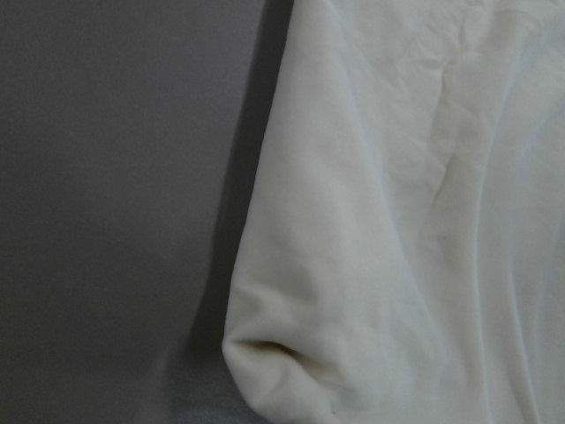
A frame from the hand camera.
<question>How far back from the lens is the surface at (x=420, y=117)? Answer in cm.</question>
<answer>Roughly 18.3 centimetres.</answer>
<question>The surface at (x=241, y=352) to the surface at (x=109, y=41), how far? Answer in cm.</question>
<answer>Looks like 11.2 centimetres.</answer>
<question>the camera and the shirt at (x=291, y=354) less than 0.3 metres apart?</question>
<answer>yes</answer>
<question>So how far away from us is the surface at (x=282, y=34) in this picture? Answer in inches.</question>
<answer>That's 6.5 inches.</answer>
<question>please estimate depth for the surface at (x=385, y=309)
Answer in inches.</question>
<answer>About 6.4 inches.</answer>
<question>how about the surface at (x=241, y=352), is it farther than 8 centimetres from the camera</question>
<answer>yes</answer>
